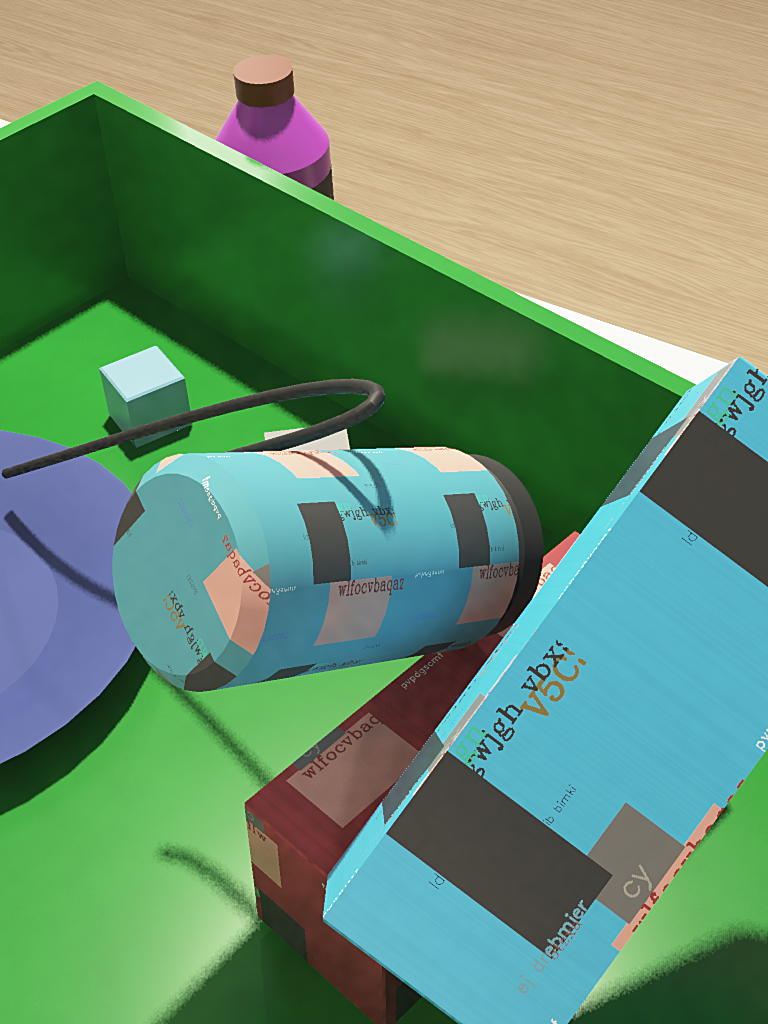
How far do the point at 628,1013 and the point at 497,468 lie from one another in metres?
0.202

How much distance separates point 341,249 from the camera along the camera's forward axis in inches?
29.89

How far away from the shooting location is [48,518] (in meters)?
0.768

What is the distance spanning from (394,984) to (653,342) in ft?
1.386

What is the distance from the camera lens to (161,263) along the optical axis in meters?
0.889

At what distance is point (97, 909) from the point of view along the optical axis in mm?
620

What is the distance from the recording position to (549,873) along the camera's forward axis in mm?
458

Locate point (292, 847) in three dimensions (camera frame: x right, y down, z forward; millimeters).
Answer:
(-31, 114, 545)

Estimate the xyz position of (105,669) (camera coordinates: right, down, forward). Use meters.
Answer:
(-0.118, 0.067, 0.682)

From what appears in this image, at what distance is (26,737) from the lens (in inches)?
25.90

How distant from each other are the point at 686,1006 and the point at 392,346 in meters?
0.338

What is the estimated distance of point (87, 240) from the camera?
0.890 m

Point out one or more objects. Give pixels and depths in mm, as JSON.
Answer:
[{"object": "jar", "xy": [320, 560], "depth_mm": 495}]

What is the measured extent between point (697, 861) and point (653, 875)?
0.571 ft

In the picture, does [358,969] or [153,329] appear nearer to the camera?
[358,969]

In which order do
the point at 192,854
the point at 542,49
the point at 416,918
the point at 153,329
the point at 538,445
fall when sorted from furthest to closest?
the point at 542,49 > the point at 153,329 > the point at 538,445 > the point at 192,854 > the point at 416,918

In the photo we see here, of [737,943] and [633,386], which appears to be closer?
[737,943]

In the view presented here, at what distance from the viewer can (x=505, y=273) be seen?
7.272ft
